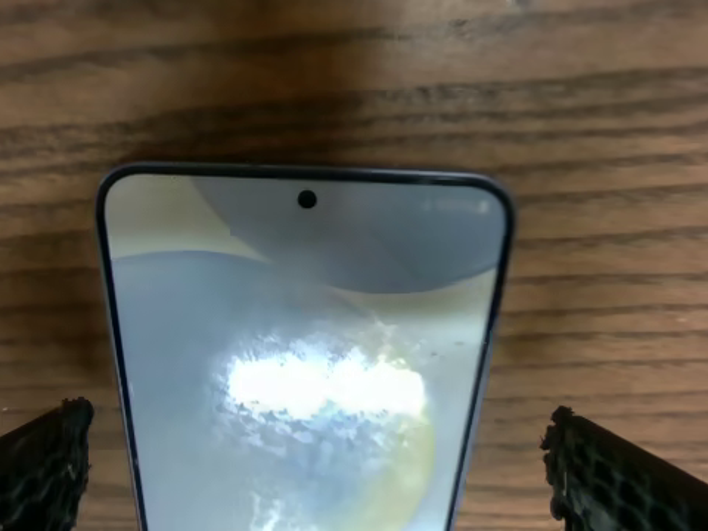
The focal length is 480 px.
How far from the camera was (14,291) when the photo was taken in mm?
94

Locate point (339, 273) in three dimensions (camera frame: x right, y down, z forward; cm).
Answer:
(-0.3, 0.2, 9.0)

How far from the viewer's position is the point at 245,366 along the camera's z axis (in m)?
0.097

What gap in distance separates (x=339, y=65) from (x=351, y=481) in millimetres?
89

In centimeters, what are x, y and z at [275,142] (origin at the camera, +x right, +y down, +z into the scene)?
(-1.5, -2.3, 8.8)

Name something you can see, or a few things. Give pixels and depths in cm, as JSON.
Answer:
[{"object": "phone", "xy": [301, 339], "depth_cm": 9.5}]

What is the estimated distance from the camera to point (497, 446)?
12.0 centimetres

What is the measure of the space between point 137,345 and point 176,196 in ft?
0.105

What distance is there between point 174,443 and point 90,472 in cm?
3.0

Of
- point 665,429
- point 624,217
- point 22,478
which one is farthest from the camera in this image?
point 665,429

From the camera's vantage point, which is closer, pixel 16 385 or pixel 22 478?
pixel 22 478

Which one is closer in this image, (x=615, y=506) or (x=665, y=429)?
(x=615, y=506)

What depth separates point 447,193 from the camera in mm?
86

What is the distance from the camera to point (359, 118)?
8.8cm

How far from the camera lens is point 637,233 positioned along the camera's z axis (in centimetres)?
10.1

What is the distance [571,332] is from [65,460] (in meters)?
0.107

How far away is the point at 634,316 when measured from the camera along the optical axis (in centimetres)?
10.9

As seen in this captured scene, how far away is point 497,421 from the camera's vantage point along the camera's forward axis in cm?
11.7
